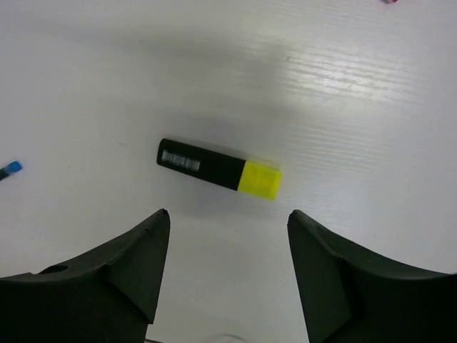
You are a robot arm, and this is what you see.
On which side of the barcode does the gripper appear in the picture, right or left? Right
Tell me the move, in the camera's own directions (left/right, up/down, forward/back), that brings the barcode at (173, 158) to where the yellow-capped highlighter at (237, 174) is. Answer in inches. 2.1 inches right, 0.5 inches down, 0.2 inches back
